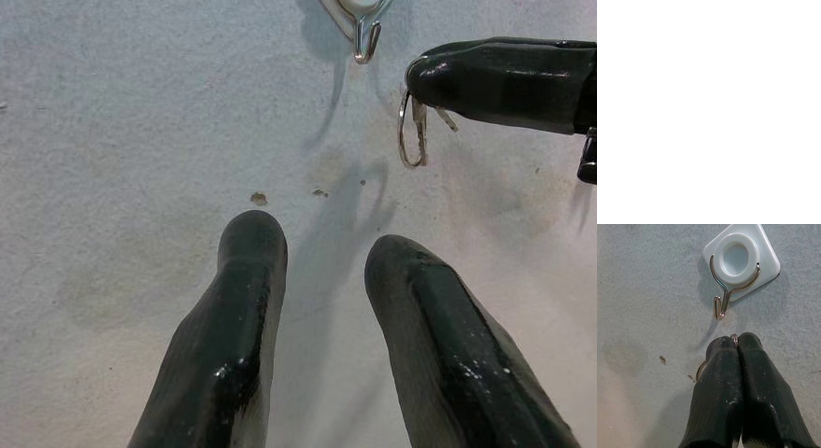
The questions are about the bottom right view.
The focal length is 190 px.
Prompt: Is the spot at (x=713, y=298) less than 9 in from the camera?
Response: Yes

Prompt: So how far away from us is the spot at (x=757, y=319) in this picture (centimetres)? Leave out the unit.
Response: 12.4

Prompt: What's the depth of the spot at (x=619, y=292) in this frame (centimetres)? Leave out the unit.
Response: 19.5

